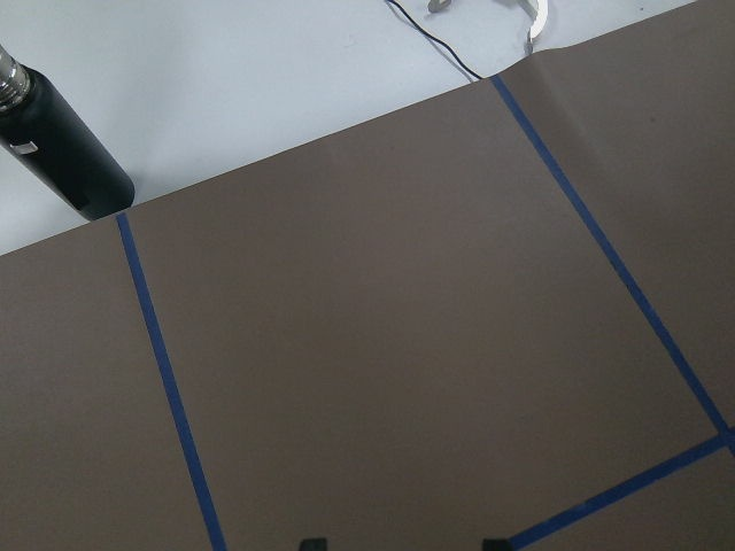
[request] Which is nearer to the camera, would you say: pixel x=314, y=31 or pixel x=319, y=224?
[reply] Pixel x=319, y=224.
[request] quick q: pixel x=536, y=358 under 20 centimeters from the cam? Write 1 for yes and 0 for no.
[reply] 0
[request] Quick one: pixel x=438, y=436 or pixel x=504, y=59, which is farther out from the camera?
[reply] Pixel x=504, y=59.
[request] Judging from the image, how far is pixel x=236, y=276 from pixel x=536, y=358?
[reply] Around 27.3 centimeters.
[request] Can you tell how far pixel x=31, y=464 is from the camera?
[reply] Around 42.8 centimeters.
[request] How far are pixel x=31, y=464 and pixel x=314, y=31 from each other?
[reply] Around 59.0 centimeters.
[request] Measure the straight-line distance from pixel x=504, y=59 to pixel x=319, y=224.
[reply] Around 37.3 centimeters.
